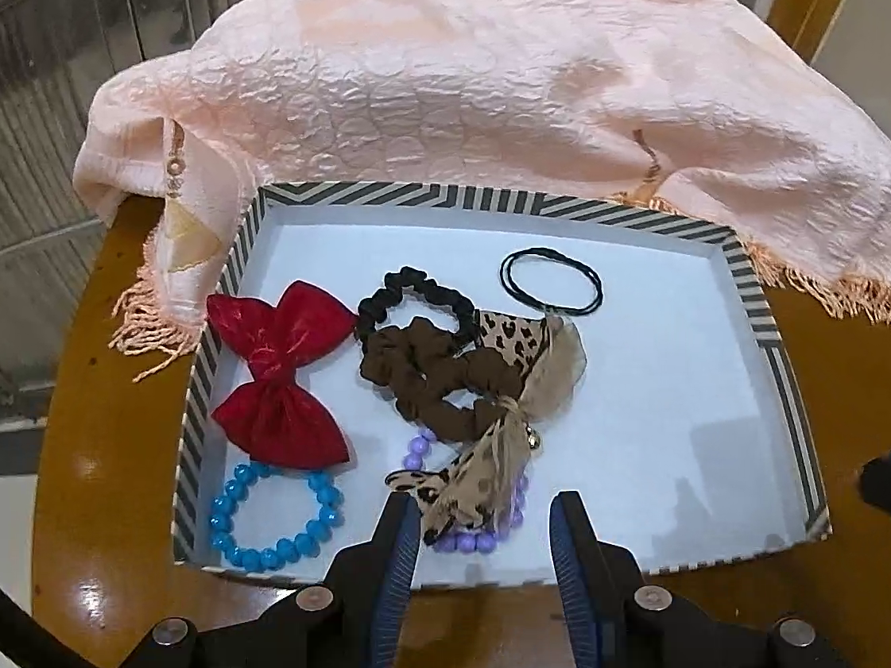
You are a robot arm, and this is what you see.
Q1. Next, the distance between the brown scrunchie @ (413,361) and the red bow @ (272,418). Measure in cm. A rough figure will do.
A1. 7 cm.

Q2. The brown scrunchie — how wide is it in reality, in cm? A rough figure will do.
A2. 5 cm.

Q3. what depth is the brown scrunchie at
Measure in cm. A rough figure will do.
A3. 24 cm.

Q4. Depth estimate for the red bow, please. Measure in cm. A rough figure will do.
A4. 21 cm.

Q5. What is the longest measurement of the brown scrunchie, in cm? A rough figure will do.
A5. 8 cm.

